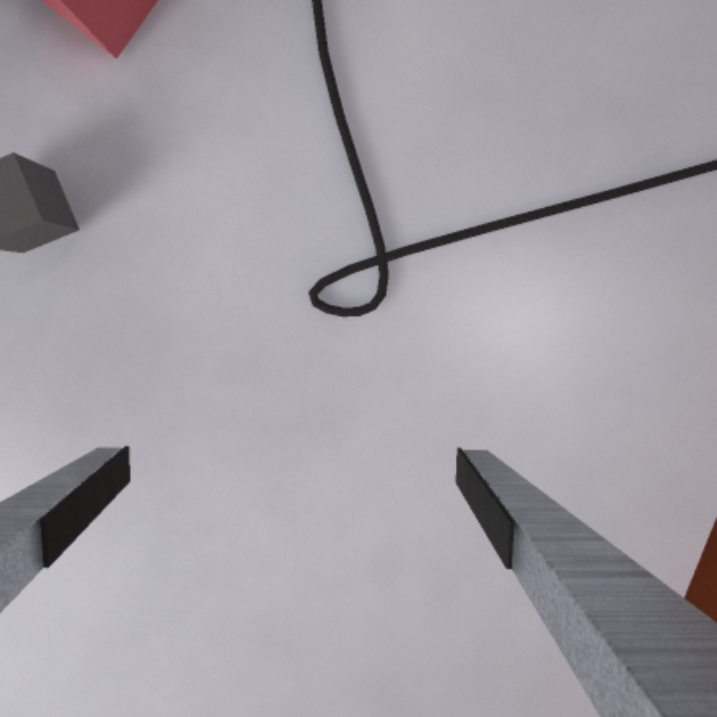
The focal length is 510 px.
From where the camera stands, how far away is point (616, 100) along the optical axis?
227 millimetres

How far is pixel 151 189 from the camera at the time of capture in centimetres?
22.6

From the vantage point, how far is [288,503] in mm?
245

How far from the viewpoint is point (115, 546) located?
0.805ft

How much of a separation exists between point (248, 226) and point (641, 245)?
180 millimetres

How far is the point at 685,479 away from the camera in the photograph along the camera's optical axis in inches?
9.82

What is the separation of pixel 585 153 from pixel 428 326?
0.345 ft

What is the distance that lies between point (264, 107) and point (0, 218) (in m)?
0.121

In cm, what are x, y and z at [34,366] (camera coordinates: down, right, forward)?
(0.3, -15.5, 23.4)

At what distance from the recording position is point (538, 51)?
0.734 ft

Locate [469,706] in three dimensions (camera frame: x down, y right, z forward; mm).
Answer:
(171, 54, 260)

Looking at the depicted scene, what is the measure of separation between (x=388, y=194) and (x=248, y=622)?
0.710ft

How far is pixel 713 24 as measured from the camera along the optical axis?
225 millimetres

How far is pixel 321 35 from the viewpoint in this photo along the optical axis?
216mm
